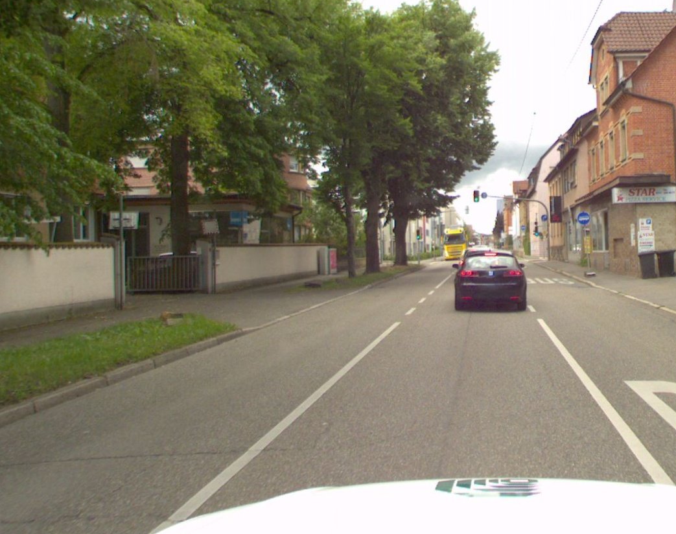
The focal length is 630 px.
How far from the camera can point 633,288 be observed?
1942 centimetres

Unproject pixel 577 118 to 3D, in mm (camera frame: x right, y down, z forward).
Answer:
(15575, -9508, 38066)

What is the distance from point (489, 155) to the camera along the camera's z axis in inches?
1759

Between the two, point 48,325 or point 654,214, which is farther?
point 654,214

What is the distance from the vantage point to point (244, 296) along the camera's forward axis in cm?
2220

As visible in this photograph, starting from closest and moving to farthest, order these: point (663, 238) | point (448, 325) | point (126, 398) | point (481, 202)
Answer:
point (126, 398), point (448, 325), point (663, 238), point (481, 202)

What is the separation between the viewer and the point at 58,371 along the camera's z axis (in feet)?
27.7

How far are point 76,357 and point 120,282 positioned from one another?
31.8 feet

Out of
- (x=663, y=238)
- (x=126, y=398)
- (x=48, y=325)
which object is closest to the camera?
(x=126, y=398)

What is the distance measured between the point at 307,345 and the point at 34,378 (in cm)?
386

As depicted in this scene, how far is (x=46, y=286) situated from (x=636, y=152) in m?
20.0

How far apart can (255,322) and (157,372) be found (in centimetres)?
534

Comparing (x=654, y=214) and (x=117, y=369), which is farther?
(x=654, y=214)

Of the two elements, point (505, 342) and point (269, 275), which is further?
point (269, 275)

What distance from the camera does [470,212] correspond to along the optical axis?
69.9m

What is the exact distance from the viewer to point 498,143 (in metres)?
45.7

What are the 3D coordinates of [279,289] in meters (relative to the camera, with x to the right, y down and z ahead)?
(-1.95, 0.84, 25.55)

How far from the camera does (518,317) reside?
13.0 m

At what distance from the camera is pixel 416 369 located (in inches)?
301

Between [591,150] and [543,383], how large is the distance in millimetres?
29766

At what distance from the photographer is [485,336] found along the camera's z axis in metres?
10.3

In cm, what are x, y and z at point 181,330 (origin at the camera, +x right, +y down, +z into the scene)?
(-250, 106, 1167)

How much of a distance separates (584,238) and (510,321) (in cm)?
2771
